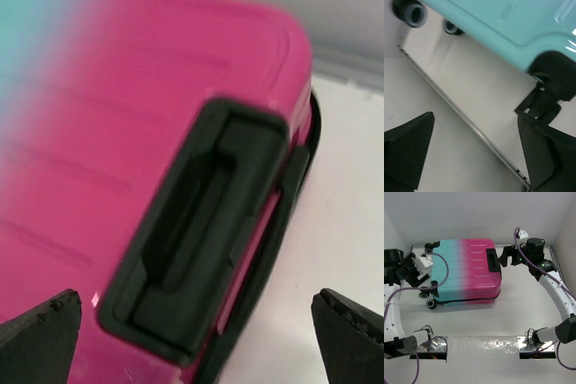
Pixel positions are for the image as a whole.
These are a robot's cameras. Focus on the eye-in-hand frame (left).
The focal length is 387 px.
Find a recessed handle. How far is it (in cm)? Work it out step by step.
Pixel: (196, 235)
Endpoints: (140, 346), (258, 109)
Size in the image = sqrt((258 - 140)^2 + (346 - 109)^2) = 265 px
Real size ≈ 17.2 cm
Distance from the camera = focal length * real size / size in the image = 387 * 17.2 / 265 = 25.1 cm
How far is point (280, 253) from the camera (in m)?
0.456
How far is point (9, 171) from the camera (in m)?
0.290
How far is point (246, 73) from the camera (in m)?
0.270
